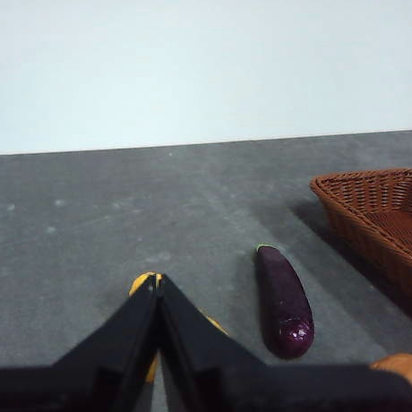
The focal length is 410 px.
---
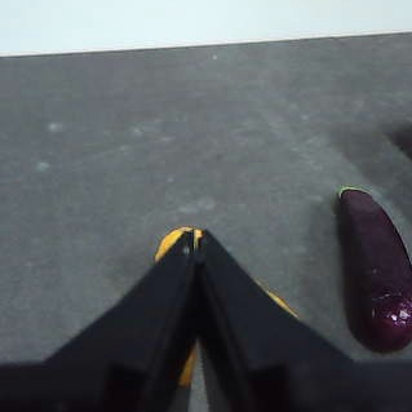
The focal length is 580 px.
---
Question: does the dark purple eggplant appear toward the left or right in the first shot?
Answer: right

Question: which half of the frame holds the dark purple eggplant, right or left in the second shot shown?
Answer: right

